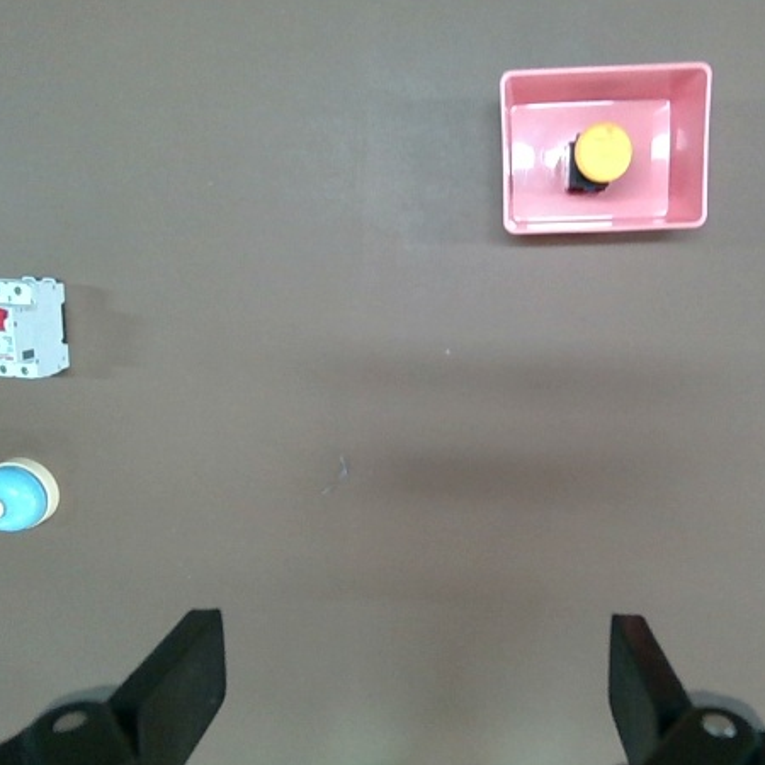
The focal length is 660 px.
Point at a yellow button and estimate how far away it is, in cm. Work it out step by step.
Pixel: (604, 147)
Edge pixels: (603, 123), (603, 182)
Size in pixels = 182 - 123 = 59 px
Real size ≈ 3.9 cm
Distance = focal length * real size / size in pixels = 660 * 3.9 / 59 = 43.6 cm
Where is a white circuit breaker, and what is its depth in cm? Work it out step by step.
Pixel: (14, 330)
Edge pixels: (12, 280), (19, 376)
Size in pixels = sqrt((19 - 12)^2 + (376 - 280)^2) = 96 px
Real size ≈ 7.7 cm
Distance = focal length * real size / size in pixels = 660 * 7.7 / 96 = 52.9 cm
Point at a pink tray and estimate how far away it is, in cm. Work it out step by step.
Pixel: (660, 101)
Edge pixels: (504, 151), (707, 146)
Size in pixels = sqrt((707 - 504)^2 + (151 - 146)^2) = 203 px
Real size ≈ 15.4 cm
Distance = focal length * real size / size in pixels = 660 * 15.4 / 203 = 50.1 cm
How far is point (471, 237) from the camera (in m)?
0.54
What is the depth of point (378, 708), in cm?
63.9
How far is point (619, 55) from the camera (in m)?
0.51
